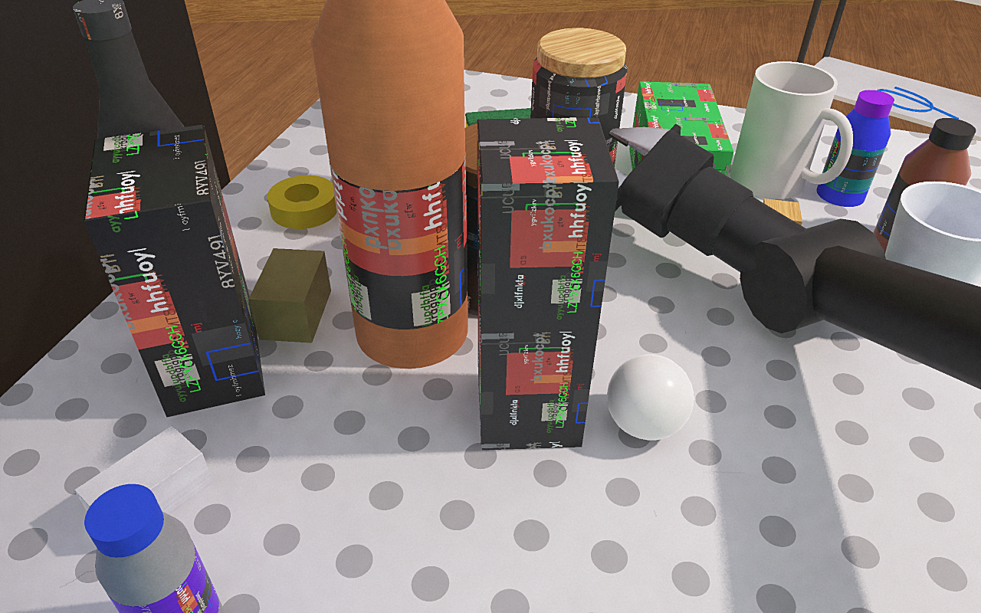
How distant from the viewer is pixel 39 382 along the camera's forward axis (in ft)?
1.788

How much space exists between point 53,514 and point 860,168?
0.704m

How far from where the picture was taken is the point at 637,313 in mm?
607

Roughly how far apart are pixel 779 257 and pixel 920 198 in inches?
5.45

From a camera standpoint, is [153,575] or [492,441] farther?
[492,441]

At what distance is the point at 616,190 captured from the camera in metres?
0.371

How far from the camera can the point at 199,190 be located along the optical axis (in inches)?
17.13

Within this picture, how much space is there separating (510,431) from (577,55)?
0.325m

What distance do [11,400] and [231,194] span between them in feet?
0.924

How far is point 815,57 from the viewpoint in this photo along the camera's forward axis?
10.033 feet

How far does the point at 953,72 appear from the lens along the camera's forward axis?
296.3cm

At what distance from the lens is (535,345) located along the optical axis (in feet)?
1.442

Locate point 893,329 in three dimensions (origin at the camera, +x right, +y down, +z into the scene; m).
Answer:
(0.242, 0.014, 0.451)

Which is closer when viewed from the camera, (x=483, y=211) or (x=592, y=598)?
(x=483, y=211)

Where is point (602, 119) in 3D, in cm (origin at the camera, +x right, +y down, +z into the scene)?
(9.7, -16.2, 65.0)

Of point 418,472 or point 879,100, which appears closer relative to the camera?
point 418,472

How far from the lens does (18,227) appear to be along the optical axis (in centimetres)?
84.1

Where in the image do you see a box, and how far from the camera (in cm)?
(175,266), 44.8 cm

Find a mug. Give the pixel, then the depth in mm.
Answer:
(788, 130), 688 mm
